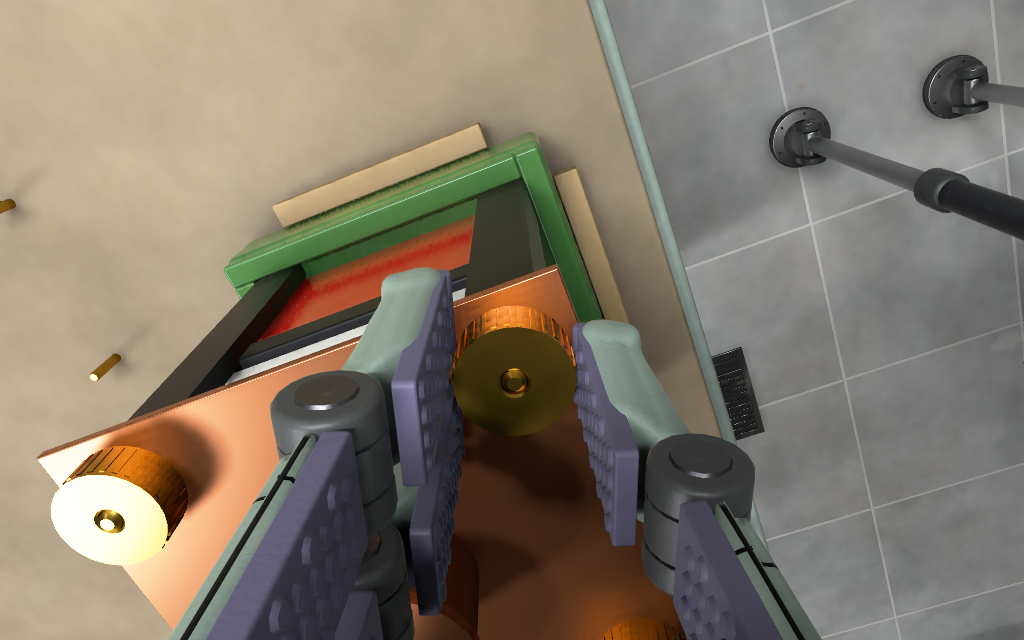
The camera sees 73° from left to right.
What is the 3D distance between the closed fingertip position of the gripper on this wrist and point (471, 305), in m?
0.025

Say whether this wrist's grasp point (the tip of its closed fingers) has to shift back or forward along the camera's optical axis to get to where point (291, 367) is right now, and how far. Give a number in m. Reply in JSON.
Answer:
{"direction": "forward", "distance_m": 0.019}

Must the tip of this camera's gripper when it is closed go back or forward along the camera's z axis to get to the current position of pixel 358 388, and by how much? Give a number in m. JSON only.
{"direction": "back", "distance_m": 0.040}

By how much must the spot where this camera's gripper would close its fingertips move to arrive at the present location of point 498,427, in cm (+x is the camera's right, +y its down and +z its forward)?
(-0.4, 0.6, 1.2)

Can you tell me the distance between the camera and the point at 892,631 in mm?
1604

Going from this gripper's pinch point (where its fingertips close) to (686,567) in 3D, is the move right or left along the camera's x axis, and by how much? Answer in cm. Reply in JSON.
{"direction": "right", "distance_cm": 2.1}

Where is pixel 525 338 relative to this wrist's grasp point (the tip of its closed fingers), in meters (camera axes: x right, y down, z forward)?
(0.002, -0.013, 0.004)

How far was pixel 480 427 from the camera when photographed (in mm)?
157

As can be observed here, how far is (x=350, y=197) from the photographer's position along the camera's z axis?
0.292 meters

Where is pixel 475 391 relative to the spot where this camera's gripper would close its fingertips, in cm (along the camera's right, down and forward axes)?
(-0.8, -0.2, 0.8)

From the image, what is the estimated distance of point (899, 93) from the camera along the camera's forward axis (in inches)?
44.27

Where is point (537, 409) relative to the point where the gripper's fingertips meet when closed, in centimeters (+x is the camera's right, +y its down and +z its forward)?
(0.4, 0.2, 1.0)

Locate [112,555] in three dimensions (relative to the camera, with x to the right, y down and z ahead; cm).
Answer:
(-9.1, 5.3, 15.6)

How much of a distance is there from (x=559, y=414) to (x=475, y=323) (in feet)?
0.084

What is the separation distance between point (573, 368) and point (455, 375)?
0.024m

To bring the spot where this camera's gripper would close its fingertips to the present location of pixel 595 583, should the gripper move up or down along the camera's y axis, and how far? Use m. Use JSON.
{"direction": "down", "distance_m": 0.051}

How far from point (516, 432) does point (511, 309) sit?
0.026m

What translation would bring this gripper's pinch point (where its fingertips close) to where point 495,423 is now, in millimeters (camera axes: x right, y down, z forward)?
(-4, 5, 12)

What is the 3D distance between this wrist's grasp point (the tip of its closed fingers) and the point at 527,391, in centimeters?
0.9

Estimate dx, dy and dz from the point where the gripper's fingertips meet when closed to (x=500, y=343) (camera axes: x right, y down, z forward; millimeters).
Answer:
(-3, -12, 4)
